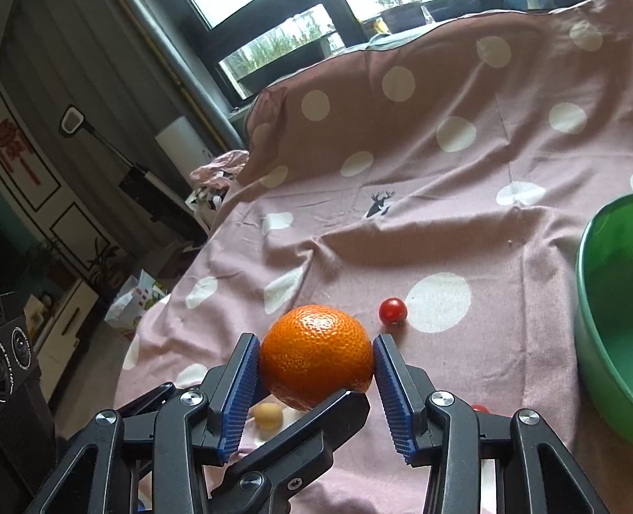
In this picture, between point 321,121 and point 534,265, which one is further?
point 321,121

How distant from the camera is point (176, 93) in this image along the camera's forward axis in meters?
1.064

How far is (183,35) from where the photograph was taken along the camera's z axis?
104.2 cm

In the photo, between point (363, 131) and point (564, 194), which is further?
point (363, 131)

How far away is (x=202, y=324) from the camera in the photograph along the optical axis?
1.402ft

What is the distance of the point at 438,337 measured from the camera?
0.251 meters

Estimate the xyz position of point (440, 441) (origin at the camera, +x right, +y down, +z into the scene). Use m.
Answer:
(0.033, 0.048, 0.064)

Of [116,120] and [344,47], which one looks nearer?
[344,47]

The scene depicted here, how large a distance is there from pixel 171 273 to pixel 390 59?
1550 millimetres

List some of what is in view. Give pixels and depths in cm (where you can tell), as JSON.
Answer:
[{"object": "green bowl", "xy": [587, 320]}, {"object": "small yellowish fruit", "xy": [268, 414], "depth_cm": 25.1}, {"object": "pink spotted sheet", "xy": [466, 182], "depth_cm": 36.3}]

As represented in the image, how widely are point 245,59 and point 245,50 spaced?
0.051 metres

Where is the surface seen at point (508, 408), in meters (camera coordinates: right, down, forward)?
(0.140, 0.110, 0.169)

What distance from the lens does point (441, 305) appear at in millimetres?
273

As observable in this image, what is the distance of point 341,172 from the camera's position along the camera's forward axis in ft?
1.835

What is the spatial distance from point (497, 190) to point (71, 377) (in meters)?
2.361

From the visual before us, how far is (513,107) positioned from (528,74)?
0.085 meters

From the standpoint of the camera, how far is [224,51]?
3.658ft

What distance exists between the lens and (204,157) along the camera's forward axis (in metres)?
1.151
